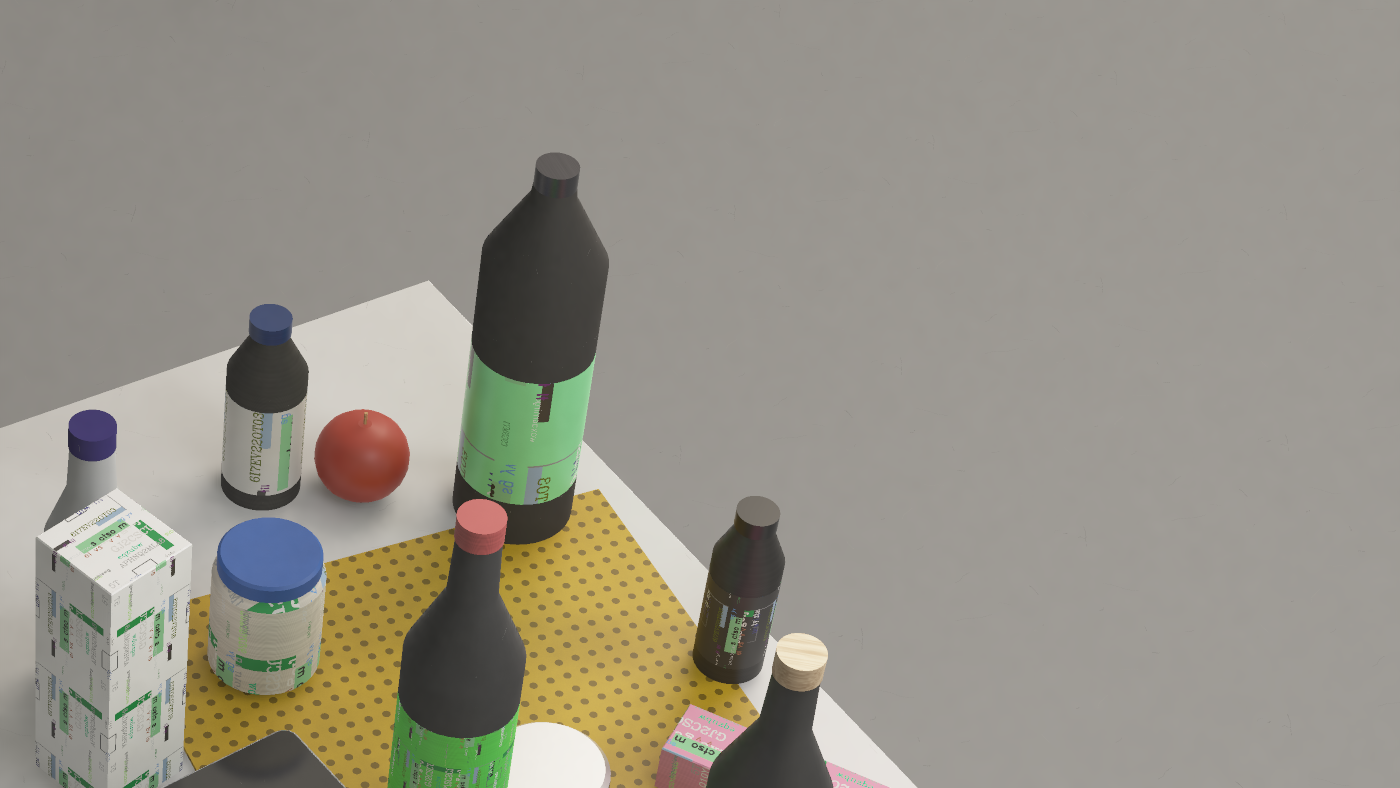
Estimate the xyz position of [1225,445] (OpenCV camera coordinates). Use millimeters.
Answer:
(631, 62, 3690)

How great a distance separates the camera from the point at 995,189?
4.018 metres

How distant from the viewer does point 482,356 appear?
213.5cm

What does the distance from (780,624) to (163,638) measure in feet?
4.906

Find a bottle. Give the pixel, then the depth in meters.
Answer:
(461, 670), 1.849 meters

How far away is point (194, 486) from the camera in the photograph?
223.2 cm

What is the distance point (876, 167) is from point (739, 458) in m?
0.625

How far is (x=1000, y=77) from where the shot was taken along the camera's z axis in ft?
13.832

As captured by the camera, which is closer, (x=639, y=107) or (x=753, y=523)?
(x=753, y=523)

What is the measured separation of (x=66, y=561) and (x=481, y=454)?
395mm

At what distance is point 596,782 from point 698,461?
60.17 inches

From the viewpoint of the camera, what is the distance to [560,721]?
2104mm

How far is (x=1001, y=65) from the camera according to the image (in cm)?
423.9

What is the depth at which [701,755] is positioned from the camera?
2.046 meters

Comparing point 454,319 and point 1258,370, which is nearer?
point 454,319

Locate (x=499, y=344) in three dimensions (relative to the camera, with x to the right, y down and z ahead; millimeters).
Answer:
(-138, -34, 2114)

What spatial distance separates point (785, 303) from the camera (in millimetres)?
3777

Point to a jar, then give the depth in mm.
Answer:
(266, 606), 2026 mm

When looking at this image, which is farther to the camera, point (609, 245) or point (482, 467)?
point (609, 245)
